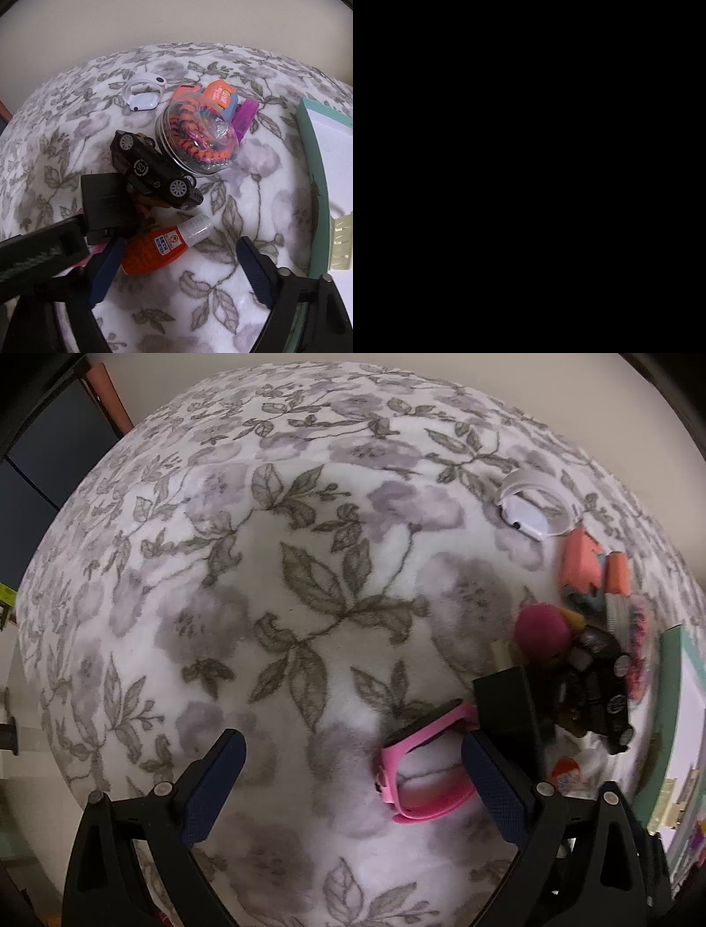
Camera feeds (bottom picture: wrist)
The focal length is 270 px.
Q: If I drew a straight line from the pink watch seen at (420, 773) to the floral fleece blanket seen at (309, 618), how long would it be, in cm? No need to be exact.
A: Approximately 10 centimeters.
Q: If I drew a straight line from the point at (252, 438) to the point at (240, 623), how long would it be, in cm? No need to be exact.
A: Approximately 21 centimeters.
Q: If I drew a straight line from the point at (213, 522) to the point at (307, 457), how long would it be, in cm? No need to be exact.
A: Approximately 9 centimeters.
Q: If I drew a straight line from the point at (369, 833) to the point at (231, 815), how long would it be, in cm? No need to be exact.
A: Approximately 8 centimeters.
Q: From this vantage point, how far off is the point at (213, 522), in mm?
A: 166 millimeters from the camera.
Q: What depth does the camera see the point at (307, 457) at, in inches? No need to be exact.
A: Somewhere near 7 inches.
